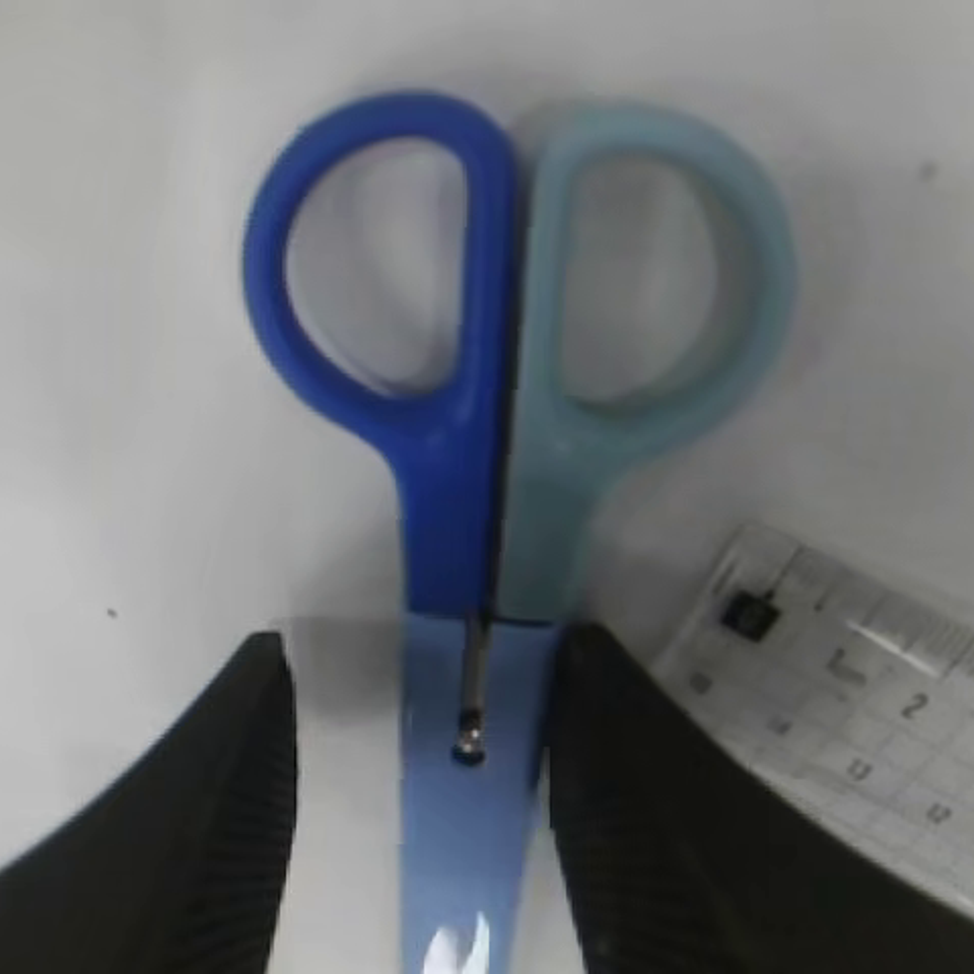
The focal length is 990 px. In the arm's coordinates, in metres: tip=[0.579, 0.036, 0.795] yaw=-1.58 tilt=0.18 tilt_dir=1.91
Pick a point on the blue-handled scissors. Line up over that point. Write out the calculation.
Blue-handled scissors: at (485, 508)
Spot straight below the gripper: (419, 658)
Error right in the image ≈ 0.008 m
Error up in the image ≈ 0.024 m
Image right, in the arm's axes = (cos(yaw), sin(yaw)) = (cos(-1.58), sin(-1.58)) = (-0.009, -1.000)
Image up, in the arm's axes = (-sin(yaw), cos(yaw)) = (1.000, -0.009)
Move = error right × image right + error up × image up = 0.008 × (-0.009, -1.000) + 0.024 × (1.000, -0.009) = (0.024, -0.008) m
Target = tip + move = (0.579, 0.036) + (0.024, -0.008) = (0.603, 0.028) m
Length of the move = √(0.024² + (-0.008)²) = 0.025 m
Lined up before the move (within 0.02 m)? 0.025 ≥ 0.02, so no
